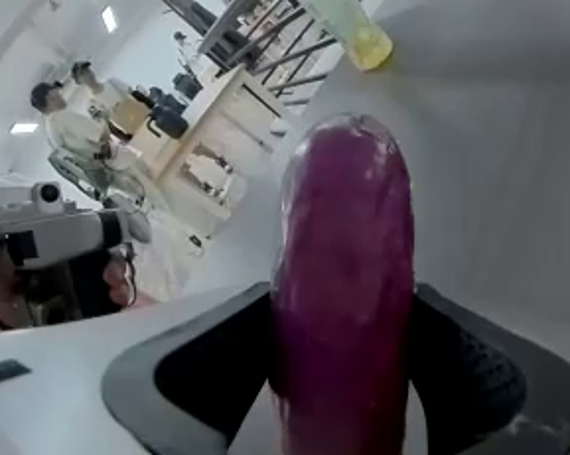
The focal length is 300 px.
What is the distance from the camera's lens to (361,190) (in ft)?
0.271

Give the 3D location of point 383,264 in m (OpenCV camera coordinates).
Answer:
(0.027, 0.011, 0.082)

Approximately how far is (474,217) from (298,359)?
0.516 ft

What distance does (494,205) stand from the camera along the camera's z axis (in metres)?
0.168

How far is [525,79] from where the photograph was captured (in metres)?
0.172

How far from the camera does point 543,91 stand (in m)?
0.157

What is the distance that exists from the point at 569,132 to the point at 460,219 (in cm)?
9.7

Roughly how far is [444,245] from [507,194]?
0.055 m

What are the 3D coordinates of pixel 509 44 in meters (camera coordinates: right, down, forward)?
(0.214, -0.166, 0.195)

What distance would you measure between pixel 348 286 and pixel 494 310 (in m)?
0.122

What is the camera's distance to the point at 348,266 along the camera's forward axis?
8.2 centimetres

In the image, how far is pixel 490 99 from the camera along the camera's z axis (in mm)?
197

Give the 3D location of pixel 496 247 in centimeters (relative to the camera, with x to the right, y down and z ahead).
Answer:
(12.6, 1.9, 15.8)

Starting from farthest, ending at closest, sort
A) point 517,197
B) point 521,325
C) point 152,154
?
point 152,154 > point 517,197 > point 521,325

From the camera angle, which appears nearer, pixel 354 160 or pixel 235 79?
pixel 354 160

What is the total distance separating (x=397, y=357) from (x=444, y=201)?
0.511ft

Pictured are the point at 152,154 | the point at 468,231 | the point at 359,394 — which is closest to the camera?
the point at 359,394

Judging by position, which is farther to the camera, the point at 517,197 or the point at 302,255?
the point at 517,197

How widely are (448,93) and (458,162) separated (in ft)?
0.295

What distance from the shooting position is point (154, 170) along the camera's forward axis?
1699mm

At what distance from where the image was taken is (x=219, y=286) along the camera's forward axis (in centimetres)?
41.6

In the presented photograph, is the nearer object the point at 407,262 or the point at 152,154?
the point at 407,262

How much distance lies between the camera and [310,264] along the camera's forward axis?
8.5cm
